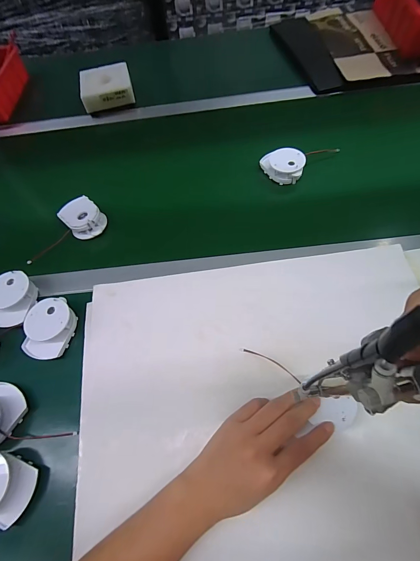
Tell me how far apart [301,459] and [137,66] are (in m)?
2.17

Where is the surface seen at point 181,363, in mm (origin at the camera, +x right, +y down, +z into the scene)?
(-40, 116, 411)

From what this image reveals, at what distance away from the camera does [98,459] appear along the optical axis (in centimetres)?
35.9

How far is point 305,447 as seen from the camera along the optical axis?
305mm

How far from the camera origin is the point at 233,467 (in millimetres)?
286

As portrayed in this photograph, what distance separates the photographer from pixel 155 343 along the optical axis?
42.4 cm

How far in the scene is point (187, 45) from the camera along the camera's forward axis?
1.77 metres

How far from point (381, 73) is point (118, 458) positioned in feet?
2.90

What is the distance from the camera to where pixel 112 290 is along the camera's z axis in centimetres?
45.7

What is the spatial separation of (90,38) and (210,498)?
7.237 feet

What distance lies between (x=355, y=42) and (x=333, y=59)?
0.10 m

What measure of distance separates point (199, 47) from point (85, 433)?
2.15m

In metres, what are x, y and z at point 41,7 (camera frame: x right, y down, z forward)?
(-0.868, -1.407, 1.513)

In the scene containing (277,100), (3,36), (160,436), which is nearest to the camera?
(160,436)

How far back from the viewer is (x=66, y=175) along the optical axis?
873mm

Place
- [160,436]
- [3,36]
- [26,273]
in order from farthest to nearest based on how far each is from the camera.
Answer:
[3,36] → [26,273] → [160,436]

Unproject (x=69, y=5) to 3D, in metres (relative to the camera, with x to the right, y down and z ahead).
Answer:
(-0.731, -1.424, 1.521)

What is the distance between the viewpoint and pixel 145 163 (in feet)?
3.06

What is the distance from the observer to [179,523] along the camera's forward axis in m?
0.29

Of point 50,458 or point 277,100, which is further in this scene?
point 277,100

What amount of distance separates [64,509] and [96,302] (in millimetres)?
255

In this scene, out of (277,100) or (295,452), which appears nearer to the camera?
(295,452)

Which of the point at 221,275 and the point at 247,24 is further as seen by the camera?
the point at 247,24
